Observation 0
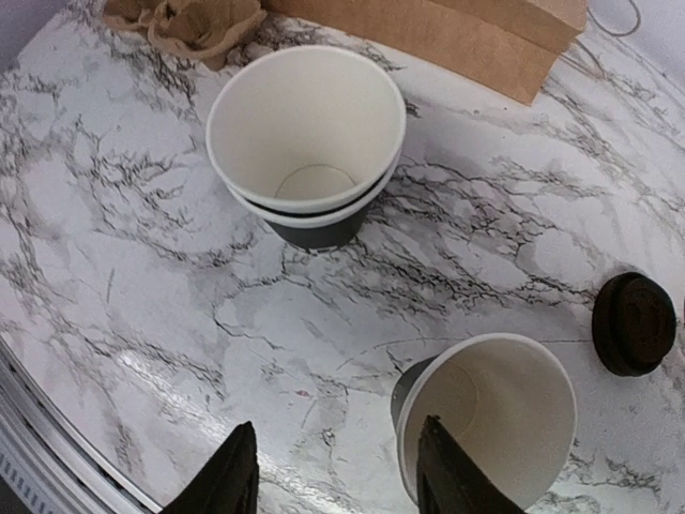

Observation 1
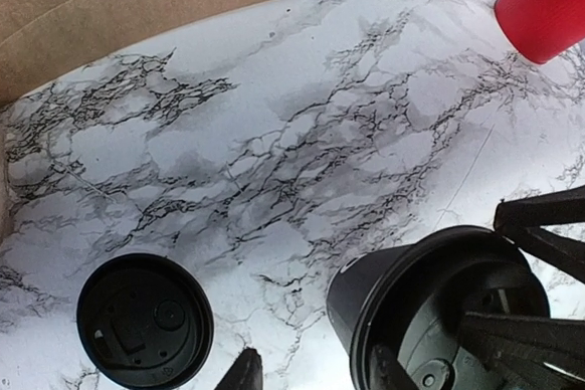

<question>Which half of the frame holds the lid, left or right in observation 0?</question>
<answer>Right</answer>
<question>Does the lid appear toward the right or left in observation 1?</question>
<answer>Left</answer>
